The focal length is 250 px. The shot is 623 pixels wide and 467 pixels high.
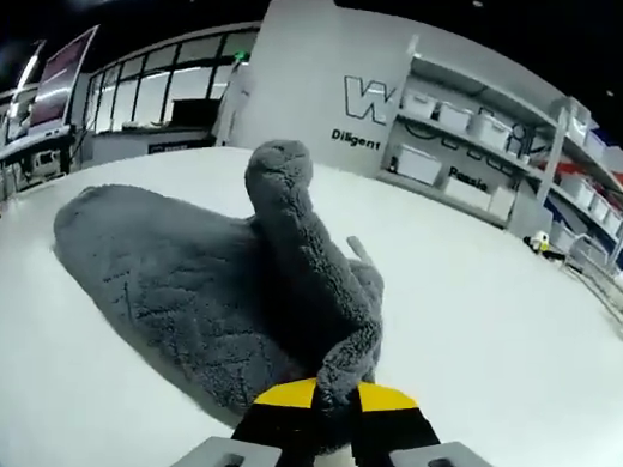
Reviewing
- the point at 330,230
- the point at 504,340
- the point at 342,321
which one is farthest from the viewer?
the point at 330,230

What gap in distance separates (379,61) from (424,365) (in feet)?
9.450

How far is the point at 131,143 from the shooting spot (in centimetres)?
179.5

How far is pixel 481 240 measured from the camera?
0.567 metres

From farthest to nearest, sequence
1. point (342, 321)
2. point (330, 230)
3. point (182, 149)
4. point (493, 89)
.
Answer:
point (182, 149)
point (493, 89)
point (330, 230)
point (342, 321)

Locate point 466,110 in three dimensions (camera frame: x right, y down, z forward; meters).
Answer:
(1.288, -1.112, 1.698)

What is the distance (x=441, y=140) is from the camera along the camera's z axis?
2244 millimetres

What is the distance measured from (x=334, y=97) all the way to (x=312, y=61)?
50.7cm

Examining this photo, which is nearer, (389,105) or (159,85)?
(389,105)

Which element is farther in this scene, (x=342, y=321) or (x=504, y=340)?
(x=504, y=340)

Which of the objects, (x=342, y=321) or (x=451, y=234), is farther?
(x=451, y=234)

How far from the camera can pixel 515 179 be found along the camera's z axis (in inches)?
81.83

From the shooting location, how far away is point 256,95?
2462mm

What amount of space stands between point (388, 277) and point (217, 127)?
2601 mm

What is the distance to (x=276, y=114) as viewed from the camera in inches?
99.99

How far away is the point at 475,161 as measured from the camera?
7.193 ft

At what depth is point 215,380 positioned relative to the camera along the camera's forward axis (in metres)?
0.107

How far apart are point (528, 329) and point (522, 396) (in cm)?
13.7

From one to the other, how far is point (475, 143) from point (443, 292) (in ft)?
6.608

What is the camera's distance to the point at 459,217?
774 millimetres

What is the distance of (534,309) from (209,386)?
43.3 cm

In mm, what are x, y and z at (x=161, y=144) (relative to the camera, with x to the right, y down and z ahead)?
(-1386, -862, 1944)

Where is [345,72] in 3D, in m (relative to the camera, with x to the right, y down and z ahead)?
(0.323, -1.738, 2.296)
